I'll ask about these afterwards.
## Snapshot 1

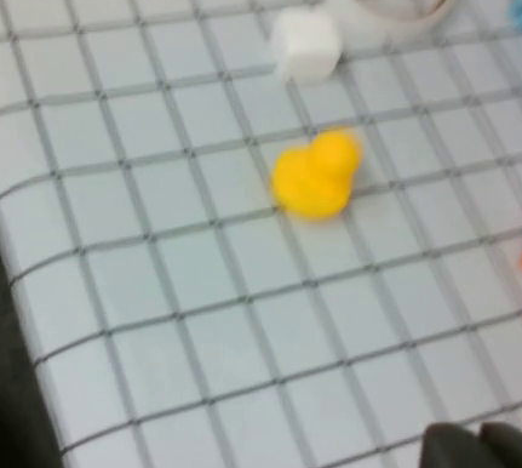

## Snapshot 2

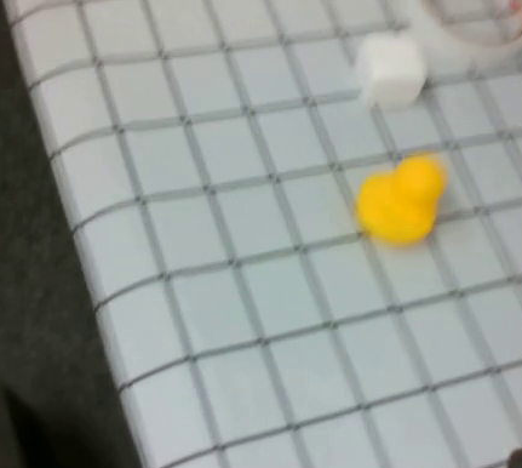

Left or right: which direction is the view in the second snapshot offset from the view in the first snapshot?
left
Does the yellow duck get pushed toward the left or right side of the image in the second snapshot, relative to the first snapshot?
right
